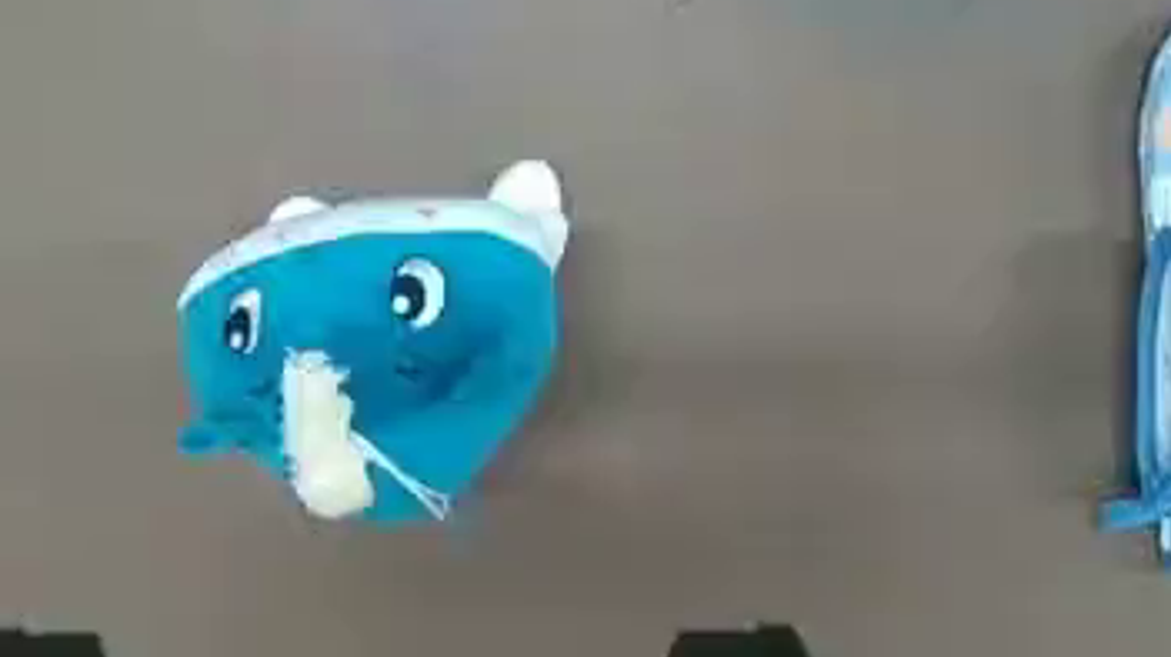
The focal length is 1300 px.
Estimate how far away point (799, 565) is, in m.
0.611
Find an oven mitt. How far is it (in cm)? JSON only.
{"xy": [371, 341], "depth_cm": 42.6}
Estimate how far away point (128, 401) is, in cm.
61.6
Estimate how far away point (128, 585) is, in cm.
62.8
